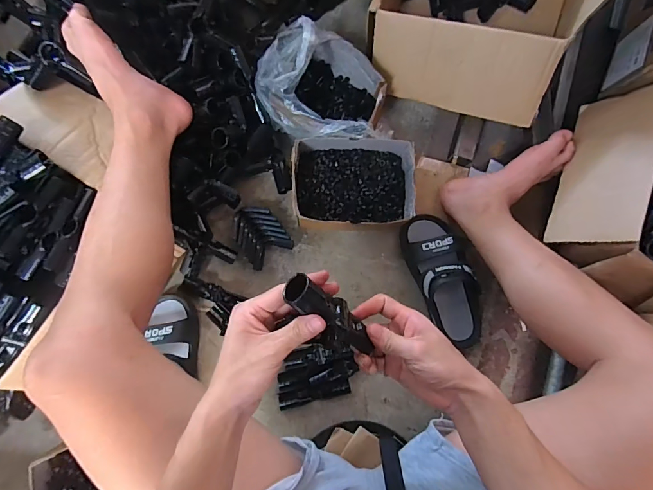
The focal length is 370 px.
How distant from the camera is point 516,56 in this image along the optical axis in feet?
1.98

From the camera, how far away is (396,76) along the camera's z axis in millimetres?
697

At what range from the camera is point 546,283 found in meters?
0.53

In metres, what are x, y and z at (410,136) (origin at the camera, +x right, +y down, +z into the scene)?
(0.172, -0.221, 0.758)

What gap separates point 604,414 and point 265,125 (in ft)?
2.13

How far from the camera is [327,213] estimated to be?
67.3cm

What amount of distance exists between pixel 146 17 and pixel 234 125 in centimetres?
27.2

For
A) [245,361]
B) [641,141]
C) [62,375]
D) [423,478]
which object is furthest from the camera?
[641,141]

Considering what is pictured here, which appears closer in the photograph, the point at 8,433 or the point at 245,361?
the point at 245,361

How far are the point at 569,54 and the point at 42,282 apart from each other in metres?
1.08

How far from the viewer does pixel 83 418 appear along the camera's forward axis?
15.92 inches

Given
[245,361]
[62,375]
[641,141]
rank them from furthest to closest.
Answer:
[641,141]
[62,375]
[245,361]

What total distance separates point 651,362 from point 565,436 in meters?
0.13

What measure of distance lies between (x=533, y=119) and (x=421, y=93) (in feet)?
0.66

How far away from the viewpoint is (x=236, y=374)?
1.094 feet

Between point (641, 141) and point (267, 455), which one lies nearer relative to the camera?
point (267, 455)

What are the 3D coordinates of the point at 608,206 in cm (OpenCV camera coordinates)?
(42.3, -5.8, 55.5)

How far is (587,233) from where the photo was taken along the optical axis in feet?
1.84

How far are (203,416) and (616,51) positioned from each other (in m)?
0.90

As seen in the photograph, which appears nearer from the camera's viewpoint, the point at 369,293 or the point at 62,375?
the point at 62,375

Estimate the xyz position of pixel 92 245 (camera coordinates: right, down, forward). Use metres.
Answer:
(-0.302, 0.000, 0.478)

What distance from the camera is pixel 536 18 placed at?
0.73 metres

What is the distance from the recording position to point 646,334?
0.45 m
